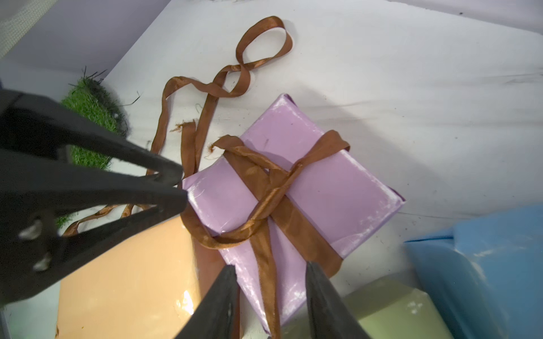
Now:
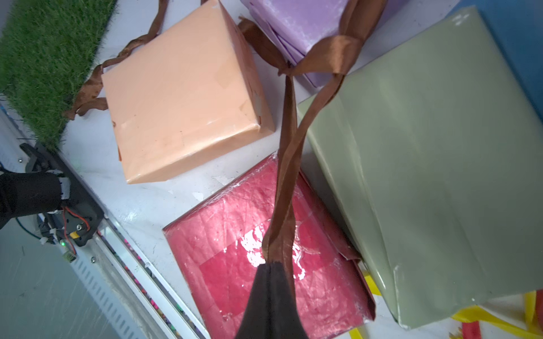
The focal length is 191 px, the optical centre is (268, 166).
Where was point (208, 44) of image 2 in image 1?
[172, 265]
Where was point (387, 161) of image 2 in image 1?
out of view
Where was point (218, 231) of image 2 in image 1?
out of view
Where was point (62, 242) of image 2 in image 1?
out of view
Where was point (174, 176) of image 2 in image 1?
out of view
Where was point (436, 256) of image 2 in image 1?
out of view
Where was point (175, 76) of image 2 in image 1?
[133, 292]
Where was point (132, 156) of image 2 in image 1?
out of view
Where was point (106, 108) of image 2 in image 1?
hidden
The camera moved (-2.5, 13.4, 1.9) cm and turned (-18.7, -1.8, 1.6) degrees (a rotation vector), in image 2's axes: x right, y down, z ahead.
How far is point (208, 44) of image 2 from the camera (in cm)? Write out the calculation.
Same point in image 1: (172, 265)
Lens distortion: small, but non-square pixels can throw off triangulation
Estimated depth ≈ 18.0 cm
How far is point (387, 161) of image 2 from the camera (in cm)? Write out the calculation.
Same point in image 1: out of view, so can't triangulate
Estimated depth ≈ 13.8 cm
